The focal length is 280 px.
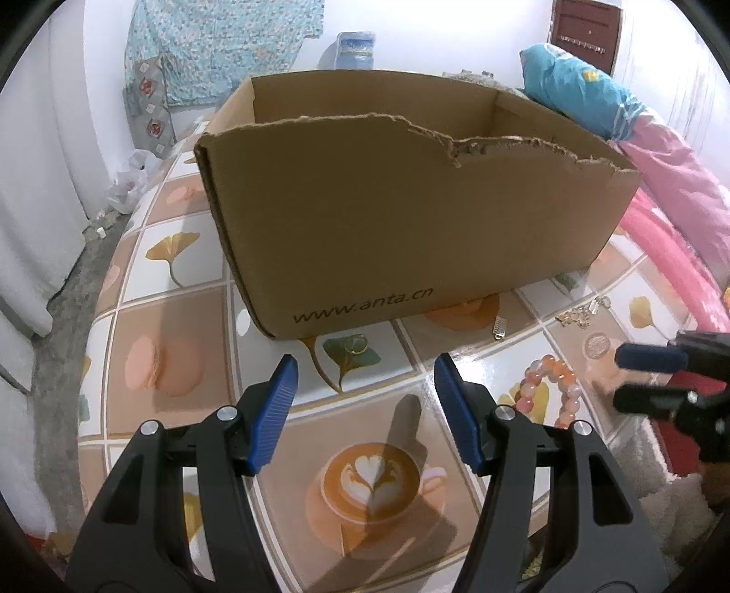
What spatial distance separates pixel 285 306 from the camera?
0.125 m

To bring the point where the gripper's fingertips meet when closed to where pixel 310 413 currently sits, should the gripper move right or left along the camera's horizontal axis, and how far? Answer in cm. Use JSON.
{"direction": "left", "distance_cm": 2.7}

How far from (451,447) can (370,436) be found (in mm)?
40

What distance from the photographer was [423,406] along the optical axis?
13.0 cm

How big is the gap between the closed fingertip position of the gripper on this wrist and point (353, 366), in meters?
0.015

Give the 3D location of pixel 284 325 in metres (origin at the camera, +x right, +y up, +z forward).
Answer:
(-0.041, -0.018, 0.136)

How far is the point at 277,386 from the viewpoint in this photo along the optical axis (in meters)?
0.094

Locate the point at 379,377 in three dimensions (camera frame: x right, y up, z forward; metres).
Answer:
(0.007, -0.045, 0.140)

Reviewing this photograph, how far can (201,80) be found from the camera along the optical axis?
1189 mm

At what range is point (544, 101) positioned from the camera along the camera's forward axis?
0.625m

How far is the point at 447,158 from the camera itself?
0.279ft

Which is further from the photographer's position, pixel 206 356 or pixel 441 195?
pixel 206 356

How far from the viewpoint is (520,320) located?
168 millimetres

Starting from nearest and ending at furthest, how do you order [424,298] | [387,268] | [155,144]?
[387,268] → [424,298] → [155,144]

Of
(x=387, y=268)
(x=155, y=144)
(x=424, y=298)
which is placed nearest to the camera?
(x=387, y=268)

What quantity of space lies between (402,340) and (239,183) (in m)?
0.117

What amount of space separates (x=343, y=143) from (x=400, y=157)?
0.019 m

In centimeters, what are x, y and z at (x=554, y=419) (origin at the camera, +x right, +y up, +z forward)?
(10.8, -7.5, 12.3)

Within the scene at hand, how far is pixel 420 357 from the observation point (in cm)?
14.9

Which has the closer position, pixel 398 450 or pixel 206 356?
pixel 398 450

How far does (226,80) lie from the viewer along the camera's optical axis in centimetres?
126.9

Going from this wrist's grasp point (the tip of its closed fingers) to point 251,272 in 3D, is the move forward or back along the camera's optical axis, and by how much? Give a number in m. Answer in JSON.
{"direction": "back", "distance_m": 0.028}

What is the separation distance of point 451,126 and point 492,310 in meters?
0.244

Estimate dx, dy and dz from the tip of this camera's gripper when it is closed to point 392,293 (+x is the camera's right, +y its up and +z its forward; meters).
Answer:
(0.013, 0.033, 0.009)

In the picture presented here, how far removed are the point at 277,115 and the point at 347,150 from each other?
0.219 meters

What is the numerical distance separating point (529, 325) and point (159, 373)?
0.774 feet
